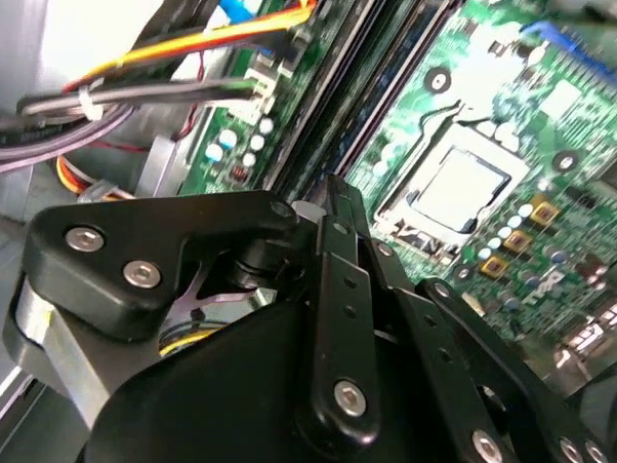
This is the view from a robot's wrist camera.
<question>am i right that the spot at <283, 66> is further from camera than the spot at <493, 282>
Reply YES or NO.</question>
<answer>NO</answer>
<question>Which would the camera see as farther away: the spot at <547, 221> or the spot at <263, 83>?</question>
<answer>the spot at <547, 221></answer>
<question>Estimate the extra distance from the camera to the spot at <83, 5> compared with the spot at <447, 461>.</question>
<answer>approx. 4.5 inches</answer>
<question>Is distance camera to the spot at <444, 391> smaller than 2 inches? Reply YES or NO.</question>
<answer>NO</answer>
